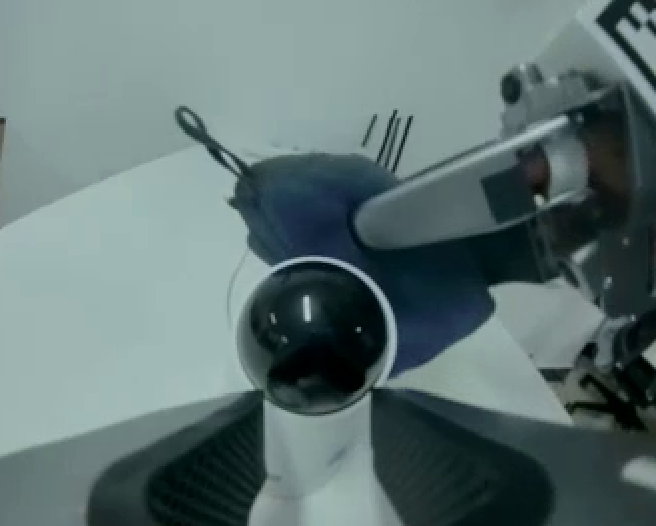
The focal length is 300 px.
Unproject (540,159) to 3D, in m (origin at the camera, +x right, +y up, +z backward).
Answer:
(0.079, 0.037, -0.096)

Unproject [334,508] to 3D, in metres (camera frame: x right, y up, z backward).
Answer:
(0.005, -0.127, -0.134)

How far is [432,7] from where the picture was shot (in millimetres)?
754

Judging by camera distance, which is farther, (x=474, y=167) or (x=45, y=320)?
(x=45, y=320)

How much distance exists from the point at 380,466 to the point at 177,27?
113.2 centimetres

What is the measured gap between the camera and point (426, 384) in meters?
0.236

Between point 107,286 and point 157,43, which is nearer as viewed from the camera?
point 107,286

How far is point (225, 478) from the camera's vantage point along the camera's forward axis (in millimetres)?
85

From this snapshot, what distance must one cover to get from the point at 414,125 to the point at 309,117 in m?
0.354

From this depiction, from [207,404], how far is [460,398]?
20.9 centimetres

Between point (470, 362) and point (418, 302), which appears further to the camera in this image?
point (470, 362)

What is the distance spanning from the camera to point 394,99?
0.907m

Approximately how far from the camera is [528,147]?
0.311 feet

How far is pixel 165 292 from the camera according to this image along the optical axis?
0.804 ft

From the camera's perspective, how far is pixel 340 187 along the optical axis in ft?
0.439

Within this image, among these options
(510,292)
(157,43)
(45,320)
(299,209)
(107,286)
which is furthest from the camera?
(510,292)

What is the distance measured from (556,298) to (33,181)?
2.241 metres

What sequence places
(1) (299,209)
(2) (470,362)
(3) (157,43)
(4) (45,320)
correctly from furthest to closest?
1. (3) (157,43)
2. (2) (470,362)
3. (4) (45,320)
4. (1) (299,209)

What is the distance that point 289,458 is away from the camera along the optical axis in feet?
0.392

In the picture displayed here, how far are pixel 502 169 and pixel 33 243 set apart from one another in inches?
15.32

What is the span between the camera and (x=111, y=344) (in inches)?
7.04

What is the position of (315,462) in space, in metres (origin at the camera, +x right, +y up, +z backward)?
(-0.004, -0.090, -0.123)

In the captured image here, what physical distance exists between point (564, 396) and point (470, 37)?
1.796 metres
